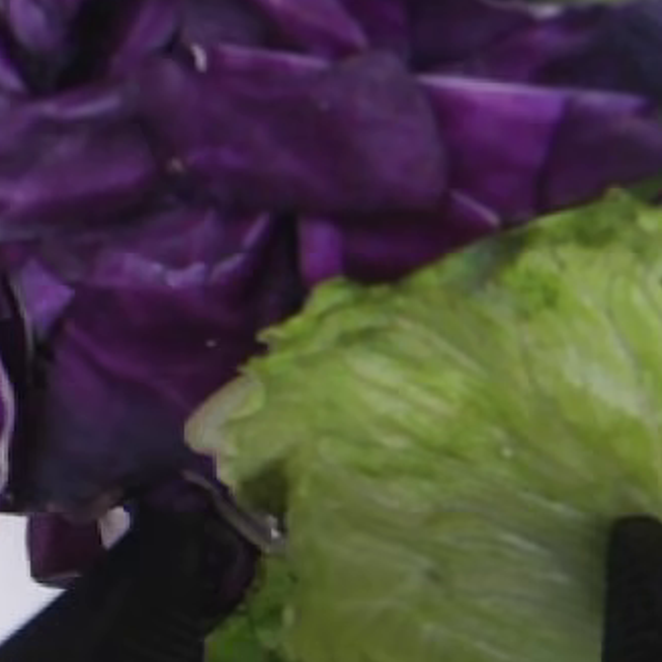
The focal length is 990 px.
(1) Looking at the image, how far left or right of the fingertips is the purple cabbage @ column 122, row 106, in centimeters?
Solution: 3.4 centimeters left
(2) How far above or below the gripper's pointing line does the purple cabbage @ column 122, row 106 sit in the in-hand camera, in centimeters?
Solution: 4.8 centimeters up
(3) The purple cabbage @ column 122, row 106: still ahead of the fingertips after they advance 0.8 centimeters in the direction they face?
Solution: yes
